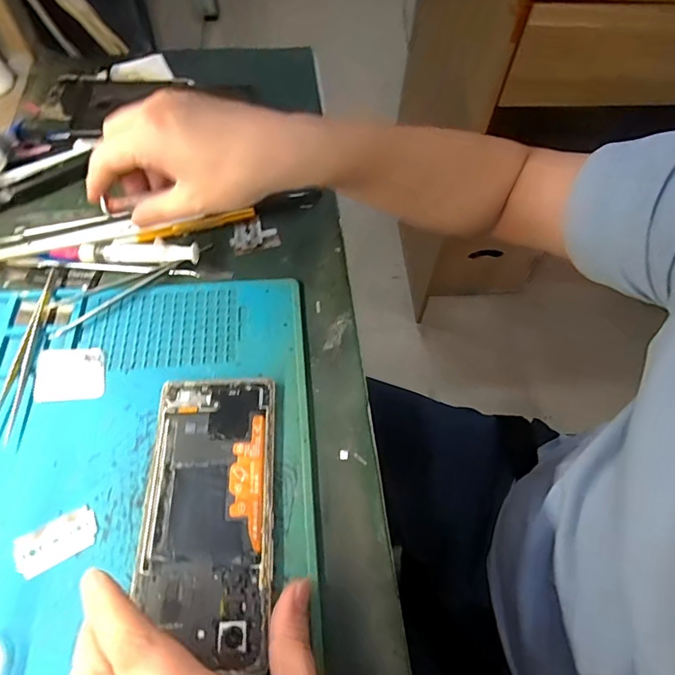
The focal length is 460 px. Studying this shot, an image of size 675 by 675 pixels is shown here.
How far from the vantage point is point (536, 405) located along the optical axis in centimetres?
111.6

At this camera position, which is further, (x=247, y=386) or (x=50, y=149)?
(x=50, y=149)

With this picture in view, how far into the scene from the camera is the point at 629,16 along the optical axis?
1.978 ft

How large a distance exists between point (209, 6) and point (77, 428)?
2.333 m

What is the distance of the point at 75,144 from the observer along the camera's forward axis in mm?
421

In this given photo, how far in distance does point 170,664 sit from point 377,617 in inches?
4.30

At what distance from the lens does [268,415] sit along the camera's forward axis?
292 mm

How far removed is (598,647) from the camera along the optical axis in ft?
0.966

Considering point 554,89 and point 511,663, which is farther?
point 554,89

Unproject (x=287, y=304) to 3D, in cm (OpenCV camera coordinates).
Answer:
(-3.7, -2.4, 34.0)

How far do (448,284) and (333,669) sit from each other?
3.607 ft

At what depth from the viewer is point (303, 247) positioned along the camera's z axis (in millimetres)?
373

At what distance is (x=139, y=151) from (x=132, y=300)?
11.2 cm

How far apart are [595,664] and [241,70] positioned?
0.645 m

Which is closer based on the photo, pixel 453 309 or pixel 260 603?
pixel 260 603

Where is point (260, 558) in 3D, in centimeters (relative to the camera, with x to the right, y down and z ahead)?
(-4.2, 12.1, 24.9)

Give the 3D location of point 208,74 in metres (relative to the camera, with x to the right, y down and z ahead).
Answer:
(-0.151, -0.307, 0.532)

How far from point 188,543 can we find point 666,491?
28.4 centimetres

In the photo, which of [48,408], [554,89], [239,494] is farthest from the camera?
[554,89]

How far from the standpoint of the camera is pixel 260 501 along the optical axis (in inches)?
10.37

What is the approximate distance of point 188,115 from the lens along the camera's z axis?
0.894ft

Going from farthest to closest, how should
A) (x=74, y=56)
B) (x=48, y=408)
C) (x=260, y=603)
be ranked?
1. (x=74, y=56)
2. (x=48, y=408)
3. (x=260, y=603)

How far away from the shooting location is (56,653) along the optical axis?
0.231m
